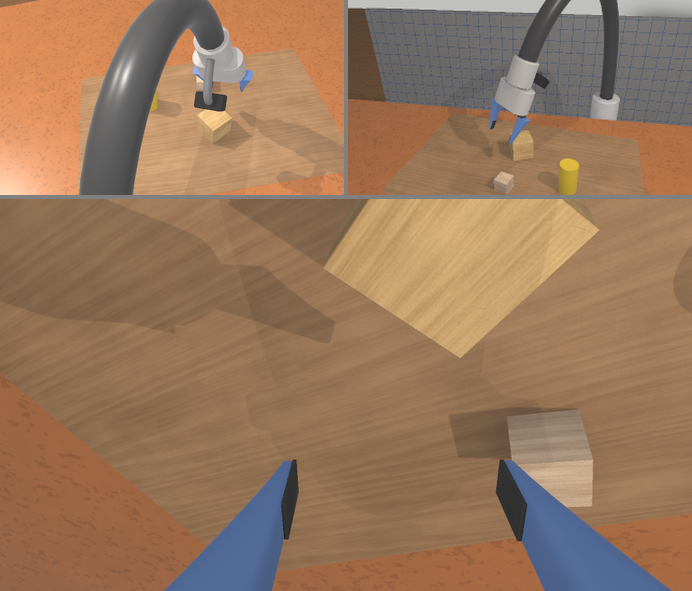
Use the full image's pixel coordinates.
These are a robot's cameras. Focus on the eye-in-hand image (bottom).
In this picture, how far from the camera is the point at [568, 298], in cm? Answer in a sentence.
From the viewpoint of this photo, the point at [568, 298] is 18.7 centimetres away.

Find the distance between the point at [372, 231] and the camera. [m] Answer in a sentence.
Measured from the camera, the point at [372, 231] is 0.129 metres away.

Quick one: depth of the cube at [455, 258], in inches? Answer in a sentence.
The distance between the lens and the cube at [455, 258] is 5.1 inches.

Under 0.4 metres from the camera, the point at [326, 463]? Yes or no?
Yes.

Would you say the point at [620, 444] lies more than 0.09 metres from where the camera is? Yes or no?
Yes.

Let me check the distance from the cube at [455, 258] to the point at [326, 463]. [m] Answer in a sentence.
distance from the cube at [455, 258] to the point at [326, 463] is roughly 0.174 metres

